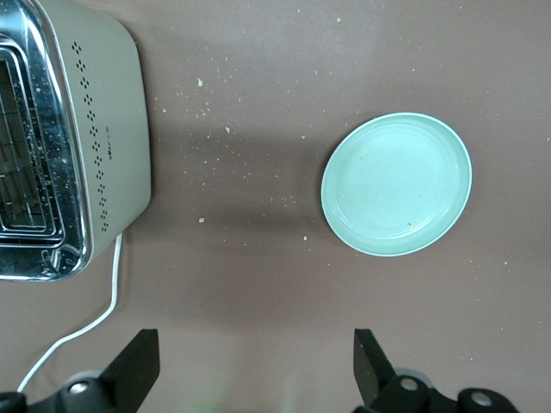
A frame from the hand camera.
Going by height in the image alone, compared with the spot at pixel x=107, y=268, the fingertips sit lower.
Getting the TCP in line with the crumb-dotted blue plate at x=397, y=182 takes 17.3 cm right and 7.4 cm up.
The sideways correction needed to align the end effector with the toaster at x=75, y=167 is 15.5 cm left.
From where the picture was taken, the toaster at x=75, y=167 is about 26.9 cm away.
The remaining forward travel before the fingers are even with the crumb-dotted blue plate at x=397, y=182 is 30.2 cm.
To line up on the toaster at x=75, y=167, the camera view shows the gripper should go up.
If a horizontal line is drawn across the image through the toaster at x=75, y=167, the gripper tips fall below it.
